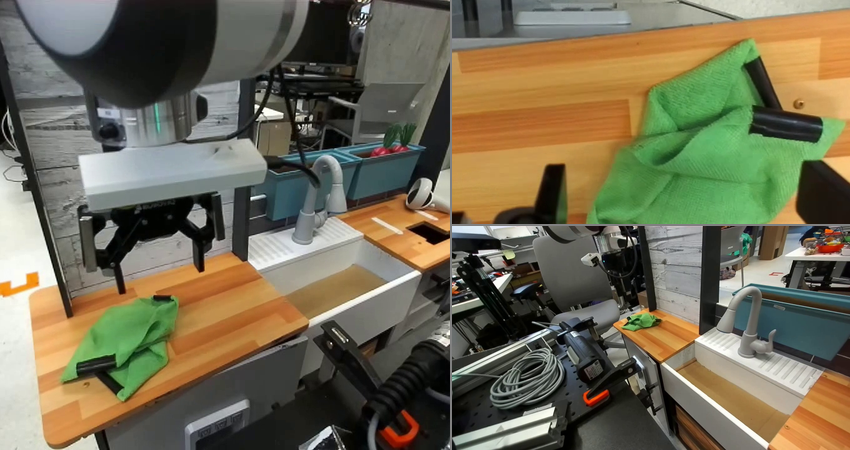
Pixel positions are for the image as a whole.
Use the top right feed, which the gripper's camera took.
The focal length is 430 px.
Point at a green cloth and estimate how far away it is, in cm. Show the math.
Pixel: (706, 184)
Edges: (644, 110), (769, 222)
Size in the image = √((769 - 644)² + (222 - 110)²) = 168 px
True size ≈ 13.2 cm
Depth = focal length · true size / size in the image = 430 · 13.2 / 168 = 33.8 cm
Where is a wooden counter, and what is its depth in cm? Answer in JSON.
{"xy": [483, 178], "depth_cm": 34.4}
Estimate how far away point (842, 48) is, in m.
0.312
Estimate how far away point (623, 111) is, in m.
0.325
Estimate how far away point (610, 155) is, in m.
0.337
